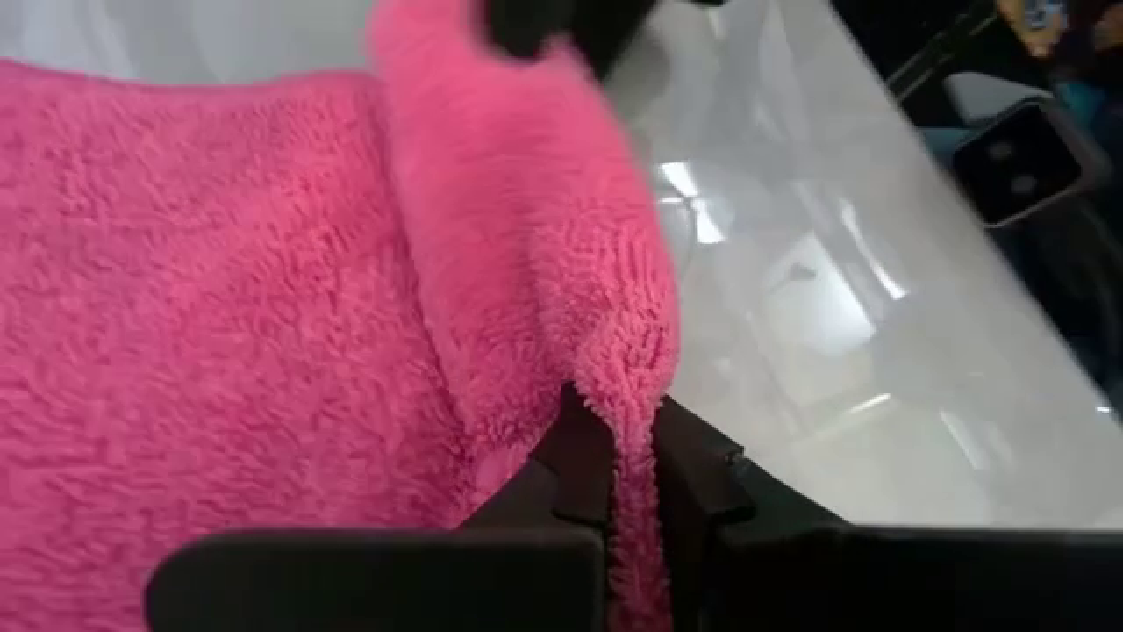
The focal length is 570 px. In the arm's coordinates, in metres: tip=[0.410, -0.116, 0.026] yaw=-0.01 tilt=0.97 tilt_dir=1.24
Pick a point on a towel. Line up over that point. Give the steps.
Towel: at (329, 257)
Spot straight below the gripper: (618, 420)
Error right in the picture ≈ -0.059 m
Error up in the picture ≈ 0.041 m
Picture right, in the arm's axes = (cos(yaw), sin(yaw)) = (cos(-0.01), sin(-0.01)) = (1.000, -0.010)
Picture up, in the arm's axes = (-sin(yaw), cos(yaw)) = (0.010, 1.000)
Move = error right * picture right + error up * picture up = -0.059 * (1.000, -0.010) + 0.041 * (0.010, 1.000) = (-0.059, 0.042) m
New position = tip + move = (0.410, -0.116) + (-0.059, 0.042) = (0.351, -0.074) m
Length of the move = sqrt((-0.059)^2 + 0.042^2) = 0.072 m
Lined up already (within 0.02 m)? 0.072 >= 0.02, so no
